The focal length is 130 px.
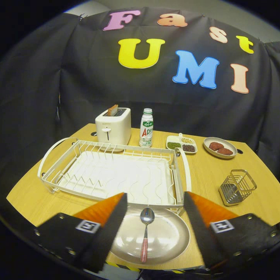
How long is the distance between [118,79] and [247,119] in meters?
1.043

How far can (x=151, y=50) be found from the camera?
25.41 inches

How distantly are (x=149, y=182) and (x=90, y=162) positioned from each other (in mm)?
243

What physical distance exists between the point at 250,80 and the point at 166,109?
81.1 centimetres

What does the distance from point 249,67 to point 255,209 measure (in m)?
1.185

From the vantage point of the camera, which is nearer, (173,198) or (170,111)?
(173,198)

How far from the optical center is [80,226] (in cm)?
6.2

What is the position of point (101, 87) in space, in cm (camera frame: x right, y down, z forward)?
(-26.8, -40.5, 77.5)

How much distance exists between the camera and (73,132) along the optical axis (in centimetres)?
92.2

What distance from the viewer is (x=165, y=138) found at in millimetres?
682

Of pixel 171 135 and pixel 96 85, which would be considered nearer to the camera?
pixel 171 135

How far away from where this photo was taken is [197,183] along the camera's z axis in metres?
0.378

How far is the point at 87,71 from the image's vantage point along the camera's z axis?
71.2 cm

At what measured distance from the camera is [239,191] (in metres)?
0.260

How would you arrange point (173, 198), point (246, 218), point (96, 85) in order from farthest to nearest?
point (96, 85) → point (173, 198) → point (246, 218)

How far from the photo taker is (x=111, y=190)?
34.8 centimetres

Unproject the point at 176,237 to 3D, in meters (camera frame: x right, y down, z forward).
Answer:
(0.073, 0.256, 0.197)
